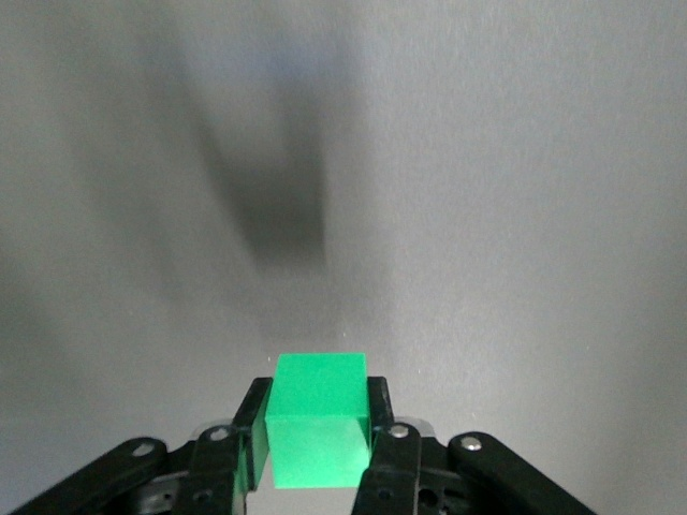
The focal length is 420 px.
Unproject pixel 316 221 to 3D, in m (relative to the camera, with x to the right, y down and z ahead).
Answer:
(-0.015, -0.019, 0.200)

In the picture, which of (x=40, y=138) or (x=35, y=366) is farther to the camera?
(x=35, y=366)

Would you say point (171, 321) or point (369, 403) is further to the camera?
point (171, 321)

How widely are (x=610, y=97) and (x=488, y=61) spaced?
5.5cm

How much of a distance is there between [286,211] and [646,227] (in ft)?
0.581

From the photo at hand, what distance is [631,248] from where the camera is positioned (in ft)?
0.684

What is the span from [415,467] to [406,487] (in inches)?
0.40

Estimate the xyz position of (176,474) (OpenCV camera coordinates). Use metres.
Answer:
(-0.044, 0.055, 0.107)

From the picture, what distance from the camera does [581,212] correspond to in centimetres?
19.9

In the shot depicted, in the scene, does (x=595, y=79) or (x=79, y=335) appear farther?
(x=79, y=335)

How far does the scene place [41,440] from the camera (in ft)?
0.886

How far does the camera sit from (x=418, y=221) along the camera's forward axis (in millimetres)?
201

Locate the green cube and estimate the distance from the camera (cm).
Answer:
(319, 422), 13.7 cm

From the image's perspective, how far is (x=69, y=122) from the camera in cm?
17.7

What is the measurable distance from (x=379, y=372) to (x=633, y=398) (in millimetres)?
163

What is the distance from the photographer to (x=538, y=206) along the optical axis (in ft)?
0.649

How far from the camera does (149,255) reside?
20.7 cm

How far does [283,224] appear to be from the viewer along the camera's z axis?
0.660 feet
